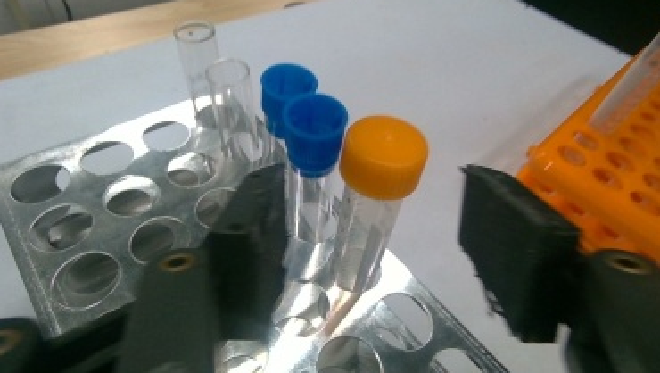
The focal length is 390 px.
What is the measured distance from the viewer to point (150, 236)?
0.132m

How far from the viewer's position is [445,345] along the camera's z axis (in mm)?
120

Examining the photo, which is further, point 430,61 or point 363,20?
point 363,20

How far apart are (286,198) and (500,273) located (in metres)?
0.054

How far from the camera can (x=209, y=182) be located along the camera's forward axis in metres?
0.149

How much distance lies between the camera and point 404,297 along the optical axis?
141 mm

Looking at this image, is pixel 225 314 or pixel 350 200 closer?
pixel 225 314

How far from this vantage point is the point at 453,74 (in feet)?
1.187

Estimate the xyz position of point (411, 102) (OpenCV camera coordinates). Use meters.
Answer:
(0.068, -0.070, 0.324)

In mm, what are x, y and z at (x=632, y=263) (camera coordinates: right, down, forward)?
(53, 13, 66)

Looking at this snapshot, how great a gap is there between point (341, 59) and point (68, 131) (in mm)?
222

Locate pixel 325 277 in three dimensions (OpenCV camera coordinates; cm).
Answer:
(-0.2, 3.0, 12.9)

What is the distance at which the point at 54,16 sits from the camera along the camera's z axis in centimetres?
129.4

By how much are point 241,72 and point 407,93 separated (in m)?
0.221

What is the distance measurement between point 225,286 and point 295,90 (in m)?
0.061

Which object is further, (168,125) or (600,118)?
(600,118)

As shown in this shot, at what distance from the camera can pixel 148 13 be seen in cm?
40.4

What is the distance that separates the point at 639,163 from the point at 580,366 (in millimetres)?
223

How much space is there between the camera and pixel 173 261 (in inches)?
2.76

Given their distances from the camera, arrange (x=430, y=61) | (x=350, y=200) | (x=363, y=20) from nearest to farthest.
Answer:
(x=350, y=200), (x=430, y=61), (x=363, y=20)

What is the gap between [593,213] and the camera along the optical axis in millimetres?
212

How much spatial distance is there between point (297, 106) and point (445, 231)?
0.168 metres

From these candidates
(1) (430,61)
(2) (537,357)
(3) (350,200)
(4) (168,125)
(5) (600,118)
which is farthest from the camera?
(1) (430,61)
